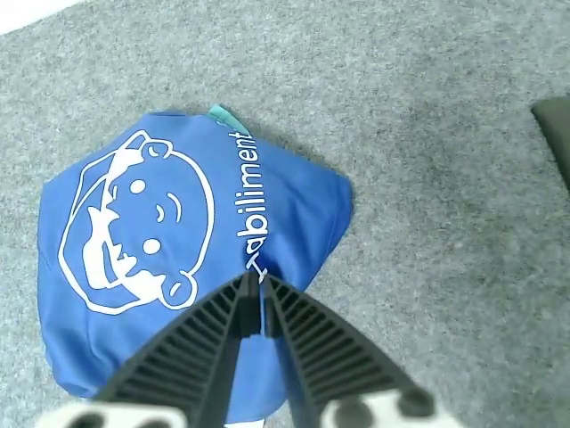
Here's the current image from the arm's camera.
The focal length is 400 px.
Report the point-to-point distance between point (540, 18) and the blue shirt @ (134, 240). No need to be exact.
Roughly 0.34 metres.

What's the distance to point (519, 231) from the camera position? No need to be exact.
Roughly 0.28 metres.

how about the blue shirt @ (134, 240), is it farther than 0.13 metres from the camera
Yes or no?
Yes.

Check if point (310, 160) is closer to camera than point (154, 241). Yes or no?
No.

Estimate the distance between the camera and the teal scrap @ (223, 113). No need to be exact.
Roughly 0.34 metres.

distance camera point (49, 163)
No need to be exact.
Roughly 0.39 metres.

